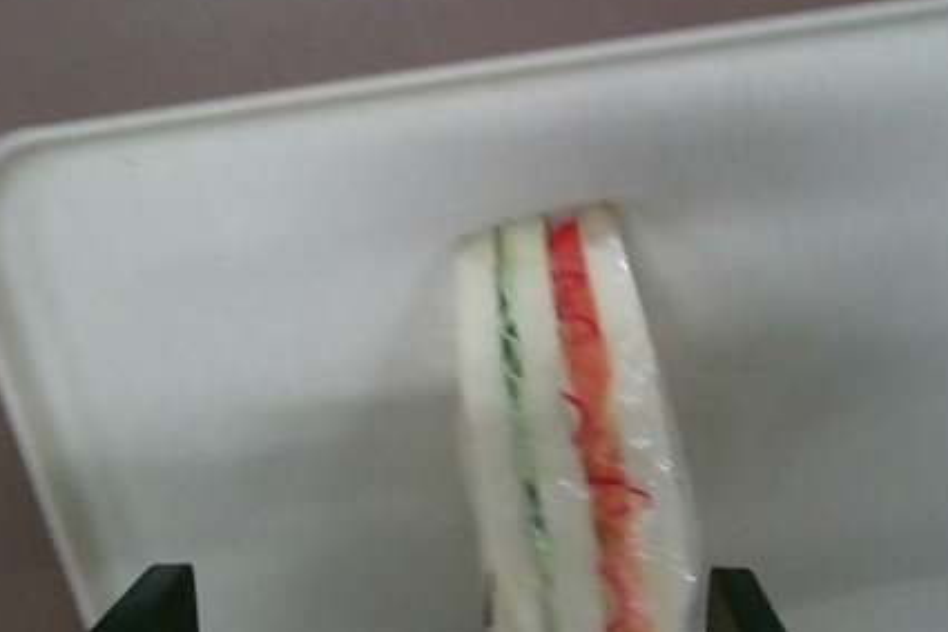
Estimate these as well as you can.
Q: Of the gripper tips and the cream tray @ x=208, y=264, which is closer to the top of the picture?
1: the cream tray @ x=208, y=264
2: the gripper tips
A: 1
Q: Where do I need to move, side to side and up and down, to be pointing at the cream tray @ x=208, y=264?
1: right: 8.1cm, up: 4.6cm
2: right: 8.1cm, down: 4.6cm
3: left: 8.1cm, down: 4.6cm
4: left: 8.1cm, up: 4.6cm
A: 4
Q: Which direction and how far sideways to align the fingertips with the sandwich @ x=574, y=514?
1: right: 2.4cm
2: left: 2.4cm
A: 1
